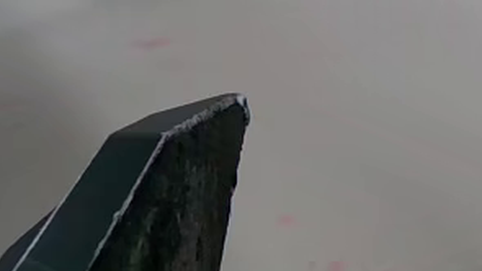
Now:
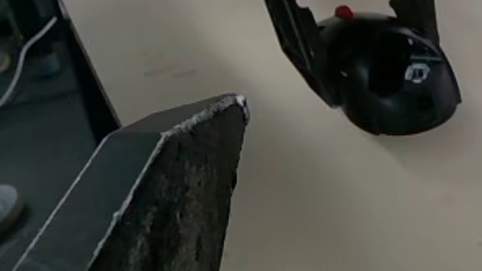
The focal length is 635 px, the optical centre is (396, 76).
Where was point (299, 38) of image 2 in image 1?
moved
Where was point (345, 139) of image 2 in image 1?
hidden
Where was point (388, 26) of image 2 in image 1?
moved
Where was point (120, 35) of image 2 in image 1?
out of view
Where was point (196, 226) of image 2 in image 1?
on the gripper
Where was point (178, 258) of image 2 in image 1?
on the gripper
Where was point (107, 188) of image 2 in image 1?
on the gripper
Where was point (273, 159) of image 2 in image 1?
hidden
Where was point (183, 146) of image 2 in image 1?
on the gripper
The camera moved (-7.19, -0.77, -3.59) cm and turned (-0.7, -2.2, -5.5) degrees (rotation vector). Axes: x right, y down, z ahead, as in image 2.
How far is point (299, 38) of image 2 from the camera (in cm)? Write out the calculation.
Match in image 1: it moved, so can't triangulate
Depth by eye ~ 31.9 cm
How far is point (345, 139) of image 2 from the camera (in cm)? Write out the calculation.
Match in image 1: hidden, so can't triangulate
Depth by eye ~ 35.6 cm
